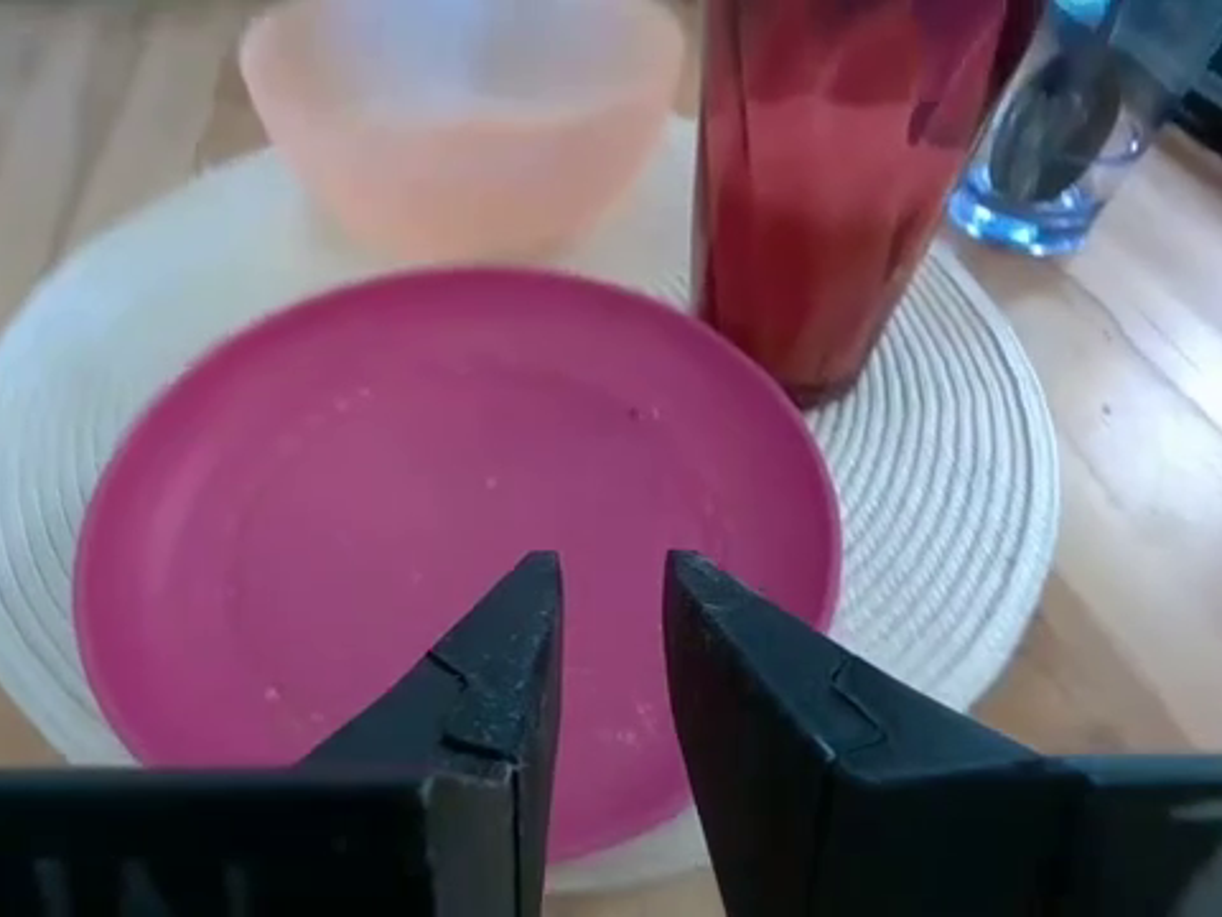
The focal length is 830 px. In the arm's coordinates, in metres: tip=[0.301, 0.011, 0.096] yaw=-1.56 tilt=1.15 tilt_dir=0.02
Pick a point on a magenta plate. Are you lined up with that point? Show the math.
Magenta plate: at (456, 419)
Going straight down, the gripper lands at: (617, 840)
Gap right in the image ≈ -0.045 m
Gap up in the image ≈ 0.140 m
Image right, in the arm's axes = (cos(yaw), sin(yaw)) = (cos(-1.56), sin(-1.56)) = (0.011, -1.000)
Image up, in the arm's axes = (-sin(yaw), cos(yaw)) = (1.000, 0.011)
Move = gap right · image right + gap up · image up = -0.045 · (0.011, -1.000) + 0.140 · (1.000, 0.011) = (0.140, 0.047) m
Target = tip + move = (0.301, 0.011) + (0.140, 0.047) = (0.441, 0.058) m
Distance to move = √(0.140² + 0.047²) = 0.148 m
Lined up (within 0.02 m)? 0.148 ≥ 0.02, so no
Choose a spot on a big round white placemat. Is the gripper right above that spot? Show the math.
Big round white placemat: at (938, 436)
Going straight down, the gripper lands at: (617, 840)
Gap right in the image ≈ 0.113 m
Gap up in the image ≈ 0.137 m
Image right, in the arm's axes = (cos(yaw), sin(yaw)) = (cos(-1.56), sin(-1.56)) = (0.011, -1.000)
Image up, in the arm's axes = (-sin(yaw), cos(yaw)) = (1.000, 0.011)
Move = gap right · image right + gap up · image up = 0.113 · (0.011, -1.000) + 0.137 · (1.000, 0.011) = (0.138, -0.111) m
Target = tip + move = (0.301, 0.011) + (0.138, -0.111) = (0.439, -0.100) m
Distance to move = √(0.138² + (-0.111)²) = 0.177 m
Lined up (within 0.02 m)? 0.177 ≥ 0.02, so no
